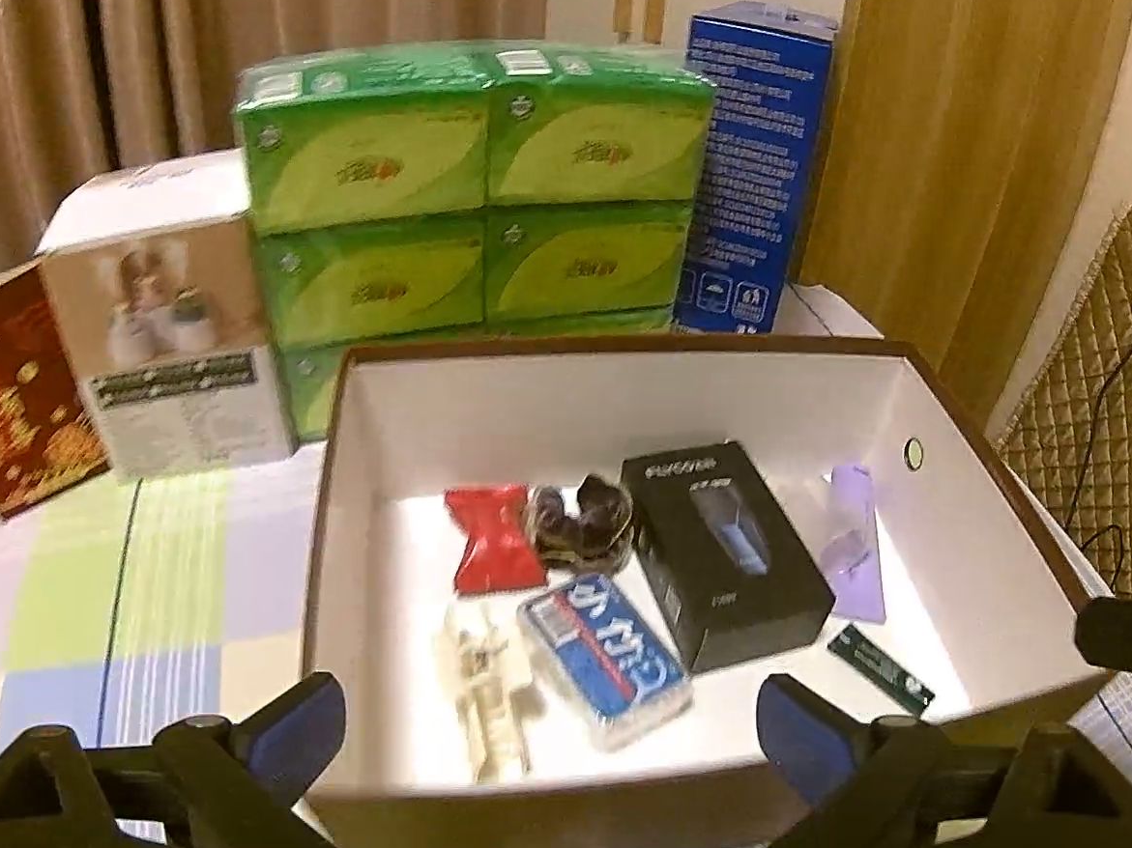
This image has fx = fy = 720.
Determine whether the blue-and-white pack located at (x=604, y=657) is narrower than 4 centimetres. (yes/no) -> No
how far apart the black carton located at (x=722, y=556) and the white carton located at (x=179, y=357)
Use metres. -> ~0.338 metres
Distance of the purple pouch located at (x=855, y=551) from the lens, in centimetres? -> About 41.8 centimetres.
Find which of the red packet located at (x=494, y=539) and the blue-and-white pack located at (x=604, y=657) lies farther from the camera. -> It's the red packet.
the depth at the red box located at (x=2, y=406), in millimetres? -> 354 millimetres.
